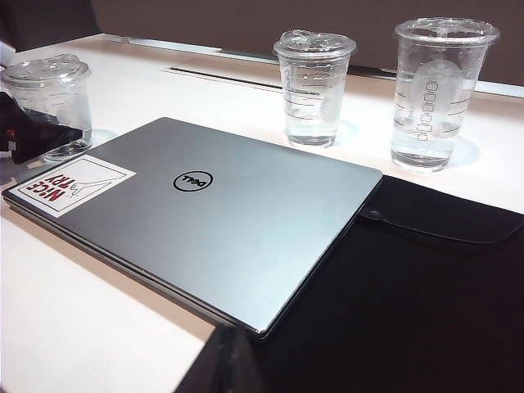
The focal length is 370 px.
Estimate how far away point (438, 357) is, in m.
0.225
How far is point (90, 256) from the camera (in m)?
0.319
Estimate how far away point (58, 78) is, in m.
0.417
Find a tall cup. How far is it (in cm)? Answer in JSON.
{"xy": [438, 91], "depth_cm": 36.4}
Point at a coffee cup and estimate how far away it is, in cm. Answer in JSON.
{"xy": [51, 101], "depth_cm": 42.6}
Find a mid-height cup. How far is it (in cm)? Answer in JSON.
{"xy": [313, 86], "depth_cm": 42.3}
